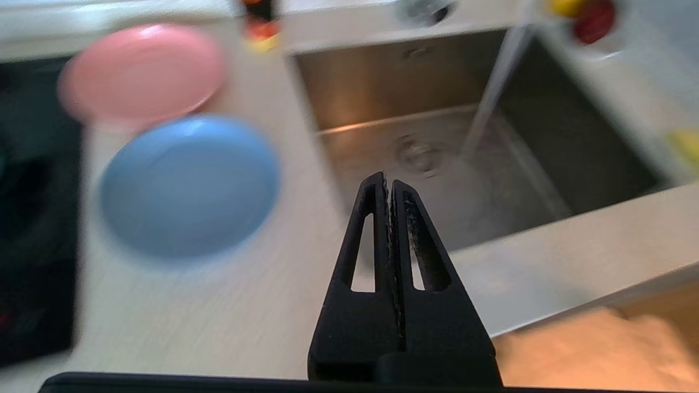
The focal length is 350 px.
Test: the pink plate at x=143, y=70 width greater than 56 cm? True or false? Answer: false
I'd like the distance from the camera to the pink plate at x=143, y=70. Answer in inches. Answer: 20.4 in
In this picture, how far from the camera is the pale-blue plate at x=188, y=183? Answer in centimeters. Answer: 43.8 cm
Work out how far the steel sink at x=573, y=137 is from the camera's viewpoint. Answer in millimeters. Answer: 654 mm
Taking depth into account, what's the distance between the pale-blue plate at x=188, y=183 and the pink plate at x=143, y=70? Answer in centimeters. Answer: 21.6 cm
